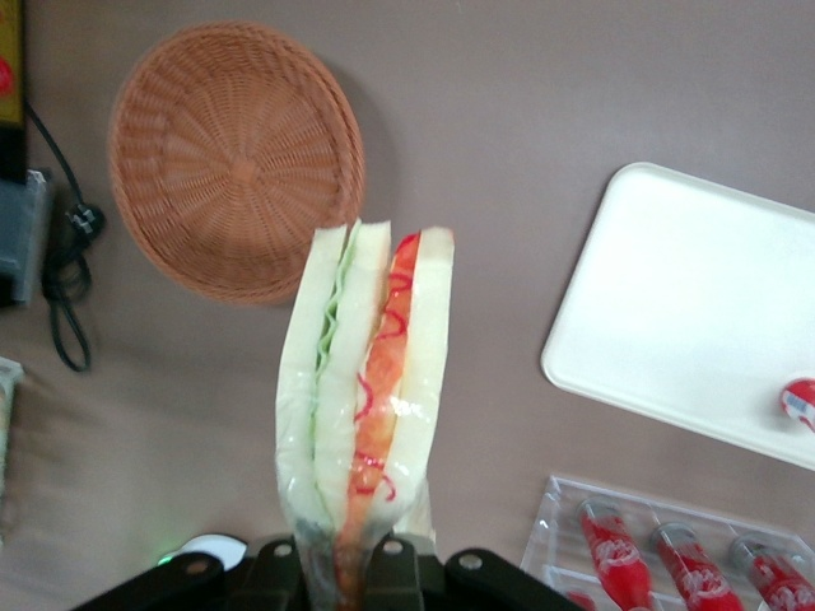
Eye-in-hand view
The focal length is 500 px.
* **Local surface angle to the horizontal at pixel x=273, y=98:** 6 deg
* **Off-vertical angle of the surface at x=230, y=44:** 40 deg
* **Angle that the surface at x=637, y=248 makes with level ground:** 0 deg
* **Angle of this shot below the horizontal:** 76 deg
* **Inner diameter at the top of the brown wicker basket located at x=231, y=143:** 26.9 cm
